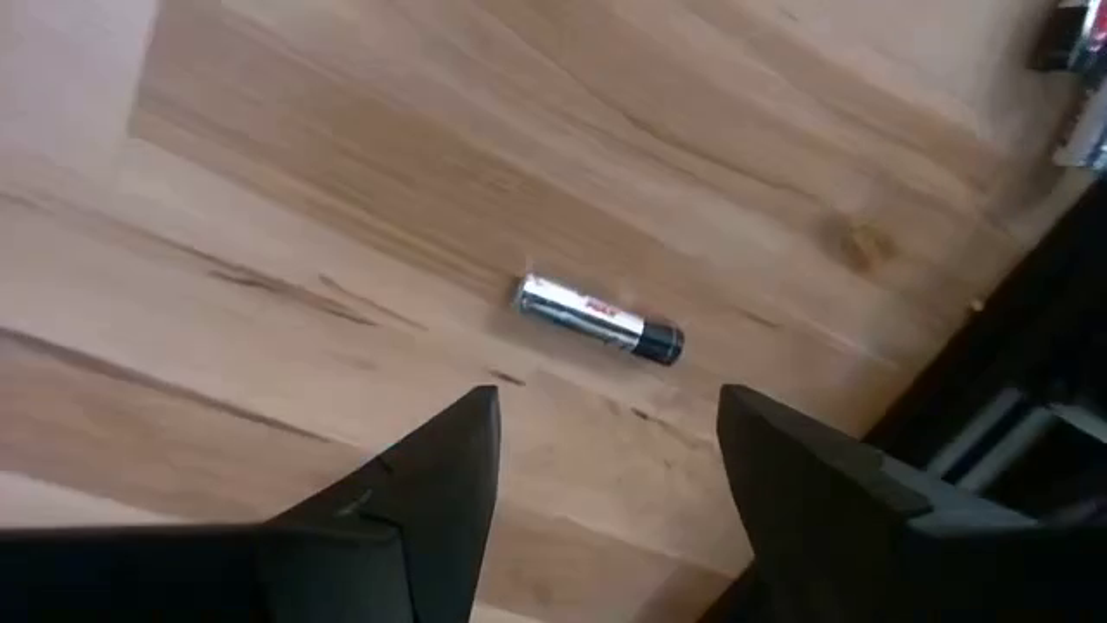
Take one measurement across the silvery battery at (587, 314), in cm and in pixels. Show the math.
Actual size ~ 4.4 cm
Edge pixels: (514, 288), (681, 349)
Size in pixels = sqrt((681 - 514)**2 + (349 - 288)**2) = 178 px
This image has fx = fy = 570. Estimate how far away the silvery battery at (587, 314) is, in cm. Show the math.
Depth = focal length * actual size / size in pixels = 570 * 4.4 / 178 = 14.1 cm
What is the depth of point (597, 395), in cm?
14.8
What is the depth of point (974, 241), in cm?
14.0
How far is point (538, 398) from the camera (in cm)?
14.7
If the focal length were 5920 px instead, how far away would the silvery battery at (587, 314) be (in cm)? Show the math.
Depth = focal length * actual size / size in pixels = 5920 * 4.4 / 178 = 146.3 cm
